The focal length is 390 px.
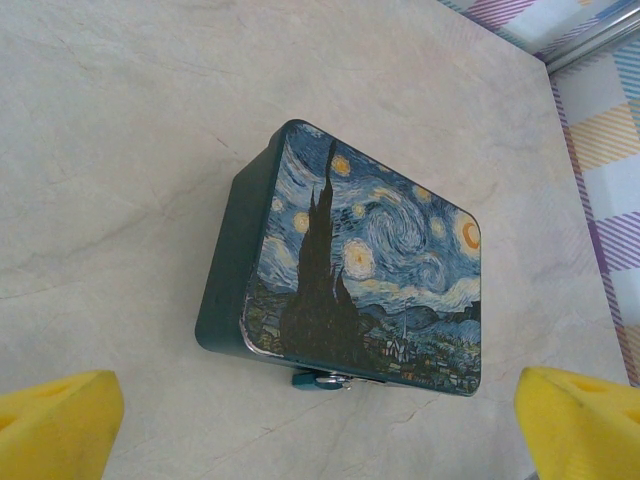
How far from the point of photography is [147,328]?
0.719 feet

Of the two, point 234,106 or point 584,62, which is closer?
point 234,106

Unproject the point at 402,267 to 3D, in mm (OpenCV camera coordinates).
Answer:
(53, 16, 238)

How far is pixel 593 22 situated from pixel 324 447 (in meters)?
0.753

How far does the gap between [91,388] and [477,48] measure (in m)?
0.604

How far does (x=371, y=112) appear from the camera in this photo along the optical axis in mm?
373

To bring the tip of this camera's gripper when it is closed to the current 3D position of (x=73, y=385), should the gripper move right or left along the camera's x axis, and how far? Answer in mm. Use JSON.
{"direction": "left", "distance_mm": 50}

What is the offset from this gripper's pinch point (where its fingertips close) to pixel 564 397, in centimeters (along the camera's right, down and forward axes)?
(4.8, -0.5, -1.7)

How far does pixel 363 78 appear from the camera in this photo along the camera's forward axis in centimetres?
37.9

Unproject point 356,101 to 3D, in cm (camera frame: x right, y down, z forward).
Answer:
(3.9, -13.0, 36.5)

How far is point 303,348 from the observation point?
0.187 meters

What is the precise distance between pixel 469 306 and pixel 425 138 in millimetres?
211

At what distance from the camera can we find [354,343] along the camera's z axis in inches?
8.08

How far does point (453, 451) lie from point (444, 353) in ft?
0.473

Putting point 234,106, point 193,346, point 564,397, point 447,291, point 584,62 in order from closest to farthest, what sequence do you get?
1. point 564,397
2. point 193,346
3. point 447,291
4. point 234,106
5. point 584,62

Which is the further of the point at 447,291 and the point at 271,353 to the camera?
the point at 447,291

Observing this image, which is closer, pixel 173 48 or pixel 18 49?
pixel 18 49

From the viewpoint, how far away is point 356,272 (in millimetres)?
217

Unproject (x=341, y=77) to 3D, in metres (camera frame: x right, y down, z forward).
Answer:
(0.025, -0.151, 0.361)

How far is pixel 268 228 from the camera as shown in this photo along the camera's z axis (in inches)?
7.54

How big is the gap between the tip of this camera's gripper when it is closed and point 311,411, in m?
0.189

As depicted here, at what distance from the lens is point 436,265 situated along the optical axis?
0.256 m

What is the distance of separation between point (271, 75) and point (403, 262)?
18.6cm

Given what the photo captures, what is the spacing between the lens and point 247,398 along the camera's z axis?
0.242m

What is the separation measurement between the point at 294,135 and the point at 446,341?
156 mm

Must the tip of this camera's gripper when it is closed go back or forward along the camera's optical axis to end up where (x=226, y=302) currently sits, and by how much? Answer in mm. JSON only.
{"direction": "forward", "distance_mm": 103}

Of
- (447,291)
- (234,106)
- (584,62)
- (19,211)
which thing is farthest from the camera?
(584,62)
